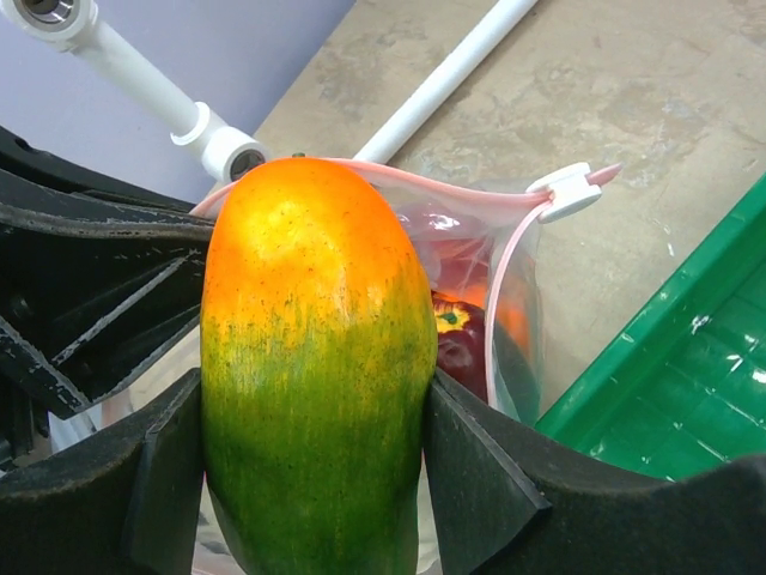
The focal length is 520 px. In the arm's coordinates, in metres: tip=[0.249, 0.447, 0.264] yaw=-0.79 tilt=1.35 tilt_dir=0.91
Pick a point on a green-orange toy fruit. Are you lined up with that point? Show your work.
Green-orange toy fruit: at (316, 347)
Where the gripper would land, going straight down: (317, 386)
Error right in the image ≈ 0.021 m
Error up in the image ≈ -0.007 m (measured parallel to the ground, though from here the point appears above the landing spot)
Image right, in the arm's axes = (cos(yaw), sin(yaw)) = (cos(-0.79), sin(-0.79)) = (0.704, -0.710)
Image up, in the arm's axes = (-sin(yaw), cos(yaw)) = (0.710, 0.704)
Move = error right × image right + error up × image up = 0.021 × (0.704, -0.710) + (-0.007) × (0.710, 0.704) = (0.010, -0.020) m
New position = tip + move = (0.249, 0.447) + (0.010, -0.020) = (0.259, 0.427) m
Distance to move = √(0.010² + (-0.020)²) = 0.022 m
Lined up (within 0.02 m)? 0.022 ≥ 0.02, so no
